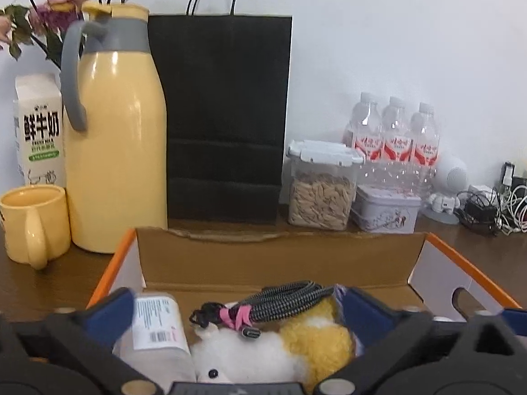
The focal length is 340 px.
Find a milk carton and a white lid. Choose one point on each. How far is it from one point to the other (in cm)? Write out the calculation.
Milk carton: pixel (38, 105), depth ≈ 42.5 cm
White lid: pixel (310, 150), depth ≈ 49.5 cm
Gap in the image plane ≈ 41.0 cm
Depth gap = 49.5 - 42.5 = 7.0 cm
Total distance = √(gap in the image plane² + depth gap²) = √(41.0² + 7.0²) = 41.6 cm
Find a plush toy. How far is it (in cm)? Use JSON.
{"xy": [310, 347], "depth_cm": 19.8}
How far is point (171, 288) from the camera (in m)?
0.340
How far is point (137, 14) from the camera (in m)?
0.354
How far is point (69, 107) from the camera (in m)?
0.321
